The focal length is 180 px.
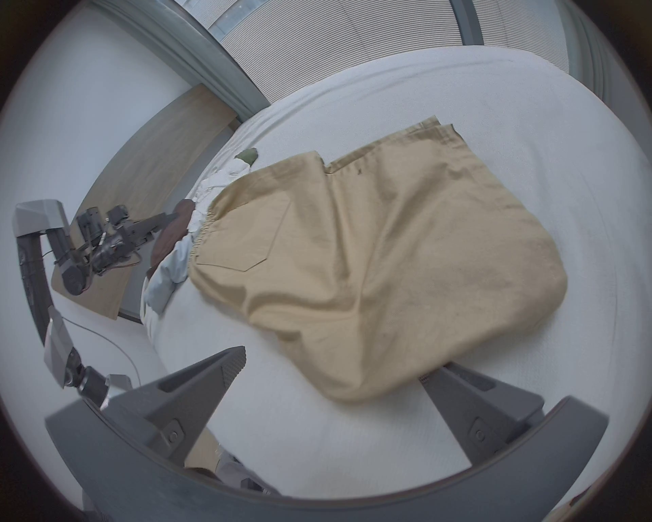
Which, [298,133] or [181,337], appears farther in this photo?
[298,133]

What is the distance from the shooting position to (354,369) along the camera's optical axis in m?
0.113

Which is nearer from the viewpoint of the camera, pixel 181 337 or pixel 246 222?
pixel 246 222

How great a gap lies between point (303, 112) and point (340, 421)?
2.239ft

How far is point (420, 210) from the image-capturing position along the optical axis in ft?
0.482

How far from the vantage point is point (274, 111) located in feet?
2.255

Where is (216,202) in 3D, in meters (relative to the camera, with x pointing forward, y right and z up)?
(0.289, -0.204, 0.111)

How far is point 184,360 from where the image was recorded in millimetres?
244

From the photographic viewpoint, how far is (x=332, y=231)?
17.1 centimetres

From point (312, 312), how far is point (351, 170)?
18.9cm

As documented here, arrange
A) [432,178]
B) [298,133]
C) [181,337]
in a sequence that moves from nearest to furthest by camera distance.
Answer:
[432,178] < [181,337] < [298,133]

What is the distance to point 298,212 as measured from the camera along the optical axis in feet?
0.677

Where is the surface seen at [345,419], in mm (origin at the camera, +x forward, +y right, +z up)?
(112, 16, -126)

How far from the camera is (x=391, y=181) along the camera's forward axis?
0.530ft

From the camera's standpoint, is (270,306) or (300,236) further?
(300,236)

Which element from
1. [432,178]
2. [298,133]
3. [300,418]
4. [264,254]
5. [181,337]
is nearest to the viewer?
[300,418]

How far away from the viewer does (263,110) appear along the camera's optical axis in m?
0.924

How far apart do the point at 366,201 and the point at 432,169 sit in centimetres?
7.7

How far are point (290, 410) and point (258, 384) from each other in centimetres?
4.9

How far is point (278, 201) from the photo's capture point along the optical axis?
228mm

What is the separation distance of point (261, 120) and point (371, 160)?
0.866 m

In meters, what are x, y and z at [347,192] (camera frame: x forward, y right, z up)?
(0.211, 0.028, 0.086)

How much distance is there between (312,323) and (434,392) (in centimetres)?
10.0
